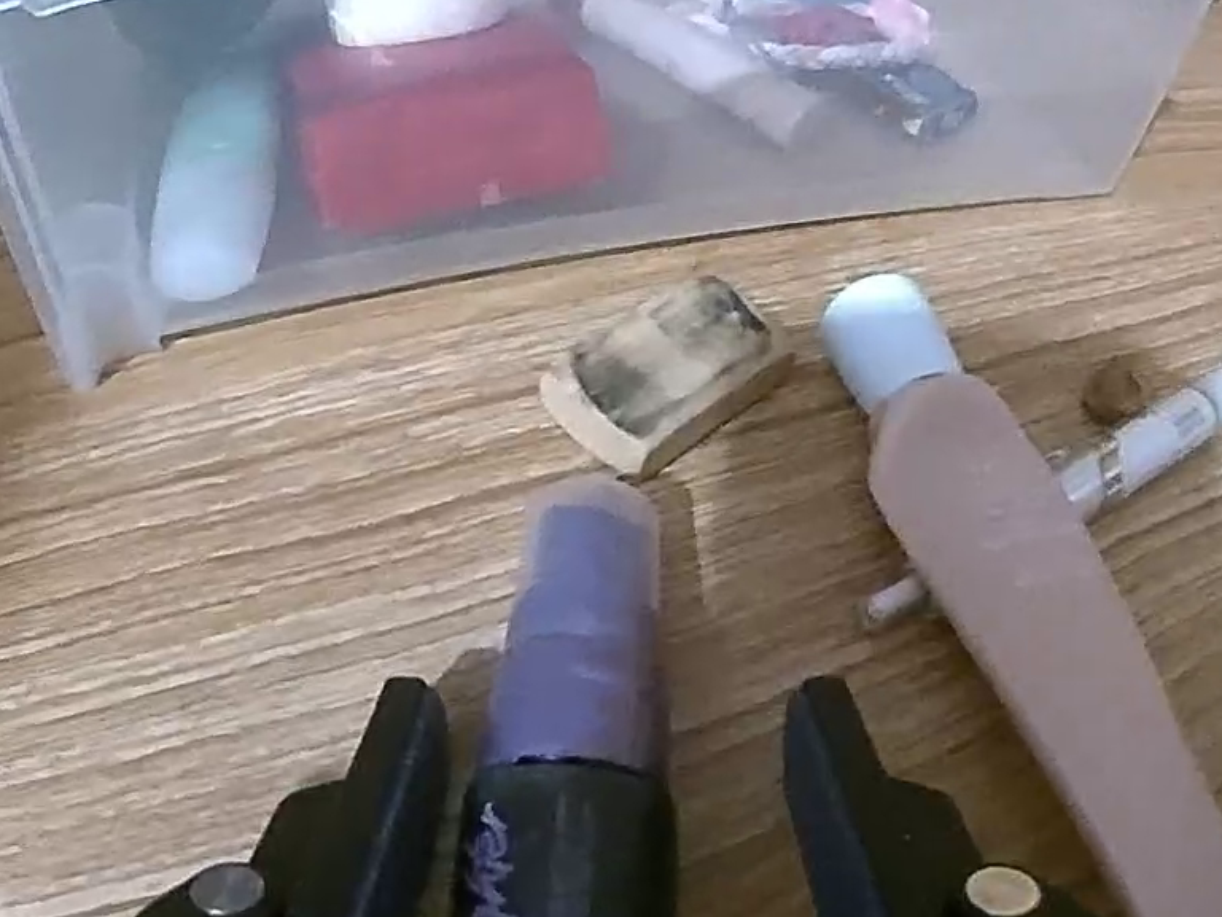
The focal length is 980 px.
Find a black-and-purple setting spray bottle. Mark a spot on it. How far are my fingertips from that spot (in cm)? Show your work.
Where the fingertips would meet: at (617, 715), depth ~ 13.1 cm
Black-and-purple setting spray bottle: at (564, 863), depth ~ 9.7 cm
Forward = object depth - fingertip depth = 9.7 - 13.1 = -3.4 cm
Right of the fingertips ~ -0.6 cm
Down from the fingertips ~ 0.8 cm
Total distance = sqrt(forward**2 + right**2 + down**2) = sqrt((-3.4)**2 + (-0.6)**2 + 0.8**2) = 3.5 cm
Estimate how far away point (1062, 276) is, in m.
0.21
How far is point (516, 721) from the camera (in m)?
0.11
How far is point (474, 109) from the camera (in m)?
0.15
